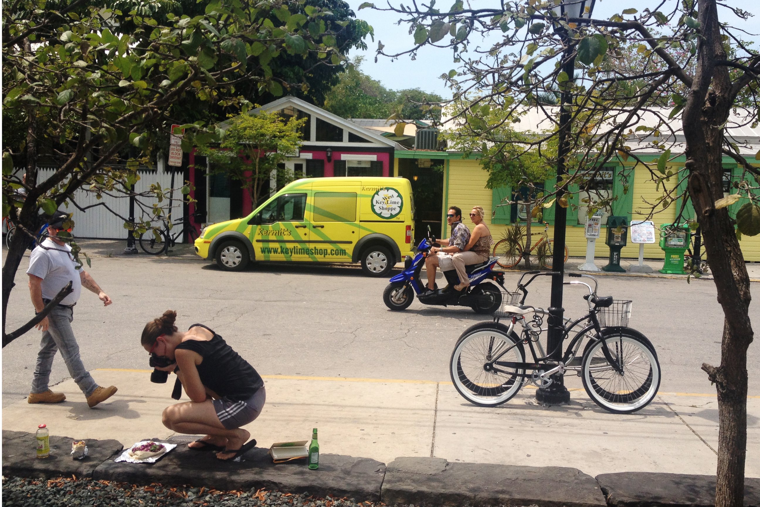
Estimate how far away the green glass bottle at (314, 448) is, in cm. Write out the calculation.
Edge pixels: (314, 428), (313, 469)
True size ≈ 25.3 cm
Apparent size = √((314 - 313)² + (469 - 428)²) = 41 px
Focal length ≈ 660 px
Depth = focal length · true size / apparent size = 660 · 25.3 / 41 = 407.3 cm
